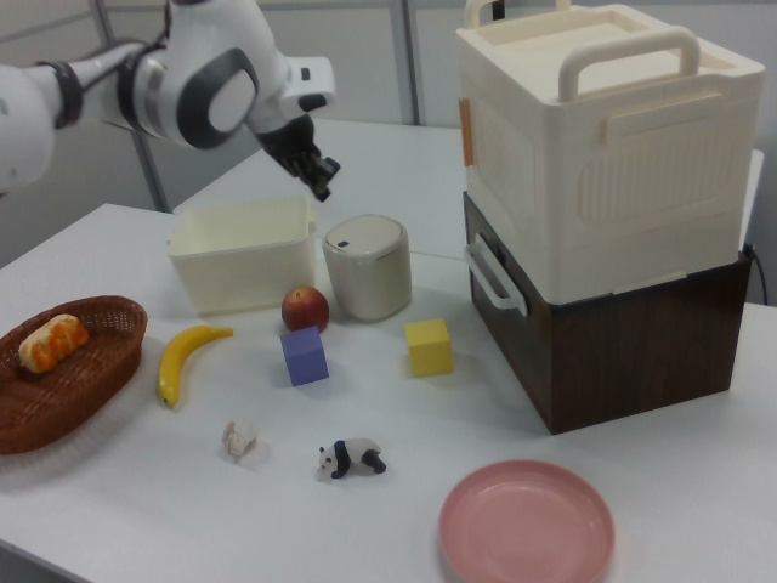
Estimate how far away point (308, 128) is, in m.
0.933
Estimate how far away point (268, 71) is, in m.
0.836
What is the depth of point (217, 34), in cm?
76.5
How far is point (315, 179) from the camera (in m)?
1.017
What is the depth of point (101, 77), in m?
0.790
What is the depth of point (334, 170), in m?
0.965
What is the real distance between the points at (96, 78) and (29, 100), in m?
0.197
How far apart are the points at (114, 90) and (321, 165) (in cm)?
27.2
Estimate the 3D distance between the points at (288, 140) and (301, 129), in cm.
2.2
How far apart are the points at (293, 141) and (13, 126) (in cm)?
38.5
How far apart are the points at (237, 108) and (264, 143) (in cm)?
13.9
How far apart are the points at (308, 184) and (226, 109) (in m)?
0.267
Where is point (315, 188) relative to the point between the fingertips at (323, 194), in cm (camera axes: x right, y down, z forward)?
-0.9, -0.4, -3.1
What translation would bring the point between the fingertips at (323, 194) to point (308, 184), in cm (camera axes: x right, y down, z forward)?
-1.8, -1.1, -3.0
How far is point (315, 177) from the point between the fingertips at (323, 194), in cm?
5.1
